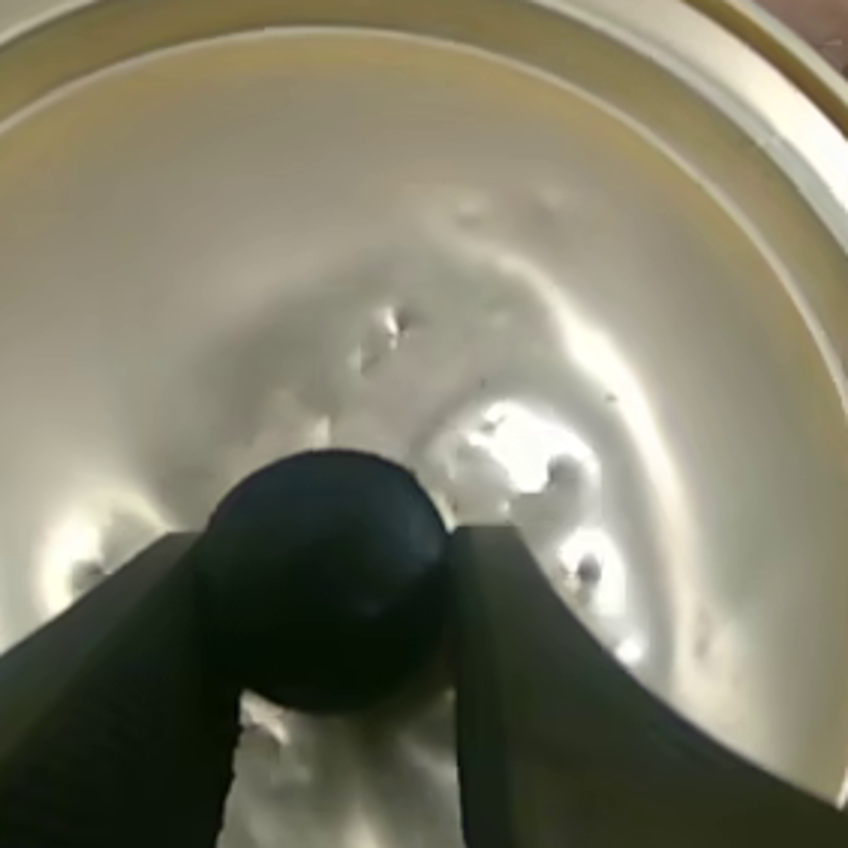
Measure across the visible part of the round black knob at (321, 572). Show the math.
Physical size ~ 2.7 cm
Opposite edges: (321, 452), (321, 711)
Size in the image = 711 - 452 = 259 px
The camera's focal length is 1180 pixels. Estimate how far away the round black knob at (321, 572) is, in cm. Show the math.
Depth = focal length * physical size / size in the image = 1180 * 2.7 / 259 = 12.3 cm
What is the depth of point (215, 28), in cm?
14.7
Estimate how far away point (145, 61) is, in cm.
14.7
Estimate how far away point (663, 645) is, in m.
0.141
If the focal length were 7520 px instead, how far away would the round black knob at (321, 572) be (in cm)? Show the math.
Depth = focal length * physical size / size in the image = 7520 * 2.7 / 259 = 78.4 cm
